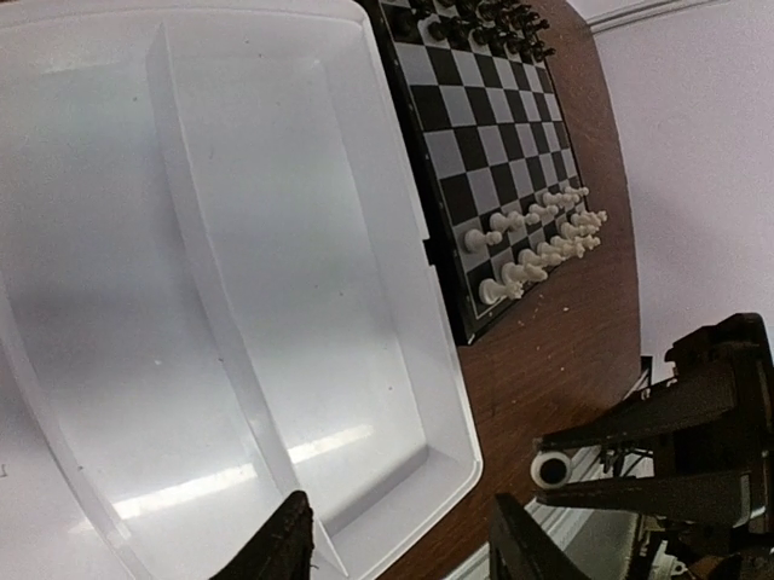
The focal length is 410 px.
Prompt: Do we move right or left to line up with the white plastic tray near x=226, y=338?
Response: left

Prompt: Do we move right or left to line up with the tiny white plastic chessman near x=477, y=241?
Response: right

Prompt: how much further does the gripper need to advance to be level with the white plastic tray near x=226, y=338
Answer in cm. Number only.
Response: 8.2

